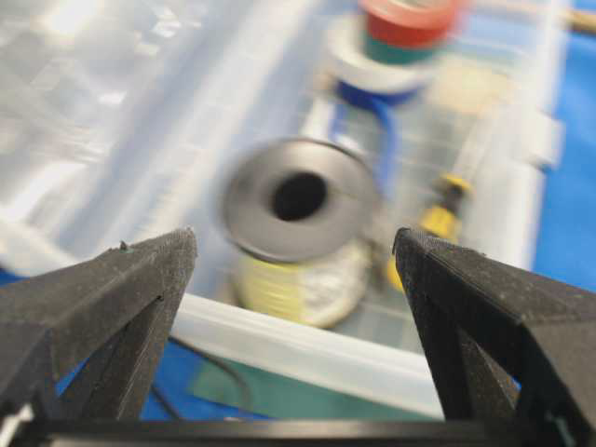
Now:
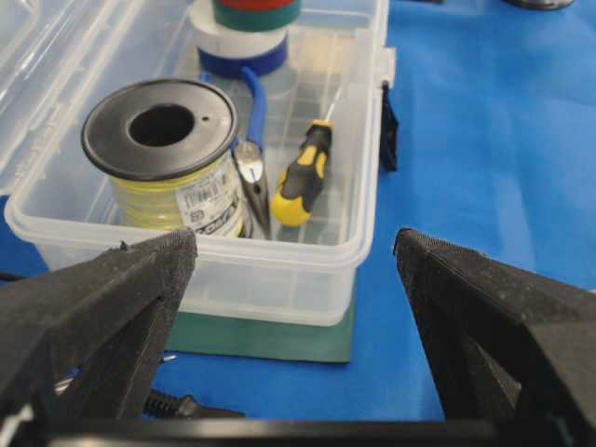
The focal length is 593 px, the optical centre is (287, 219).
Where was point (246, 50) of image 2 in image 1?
[384, 84]
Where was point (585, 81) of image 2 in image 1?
out of view
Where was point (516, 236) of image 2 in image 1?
out of view
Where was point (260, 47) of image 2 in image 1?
[400, 81]
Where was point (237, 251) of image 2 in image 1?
[362, 358]
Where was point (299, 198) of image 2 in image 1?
hidden
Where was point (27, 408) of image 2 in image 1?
on the gripper
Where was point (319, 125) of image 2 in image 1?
[457, 185]
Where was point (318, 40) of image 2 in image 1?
[462, 72]
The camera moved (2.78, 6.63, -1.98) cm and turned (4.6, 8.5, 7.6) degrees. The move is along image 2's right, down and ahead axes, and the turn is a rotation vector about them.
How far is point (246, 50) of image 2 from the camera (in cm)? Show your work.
Match in image 1: (384, 84)
Lens distortion: small
Corrected for the turn = (384, 84) rotated by (-4.6, -8.5, -7.6) degrees = (280, 129)
Shift in y = 129 - 50 = 79 px
Pixels from centre = 129 - 219 = -90 px
Depth = (focal length · move down - pixels from centre · move ahead) / shift = (593 · 6.63 - (-90) · (-1.98)) / 79 = (3931.59 - 178.2) / 79 = 3753.39 / 79 = 47.5 cm
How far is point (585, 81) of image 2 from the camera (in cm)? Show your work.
Match in image 1: out of view, so can't triangulate
Depth by eye ≈ 49.2 cm
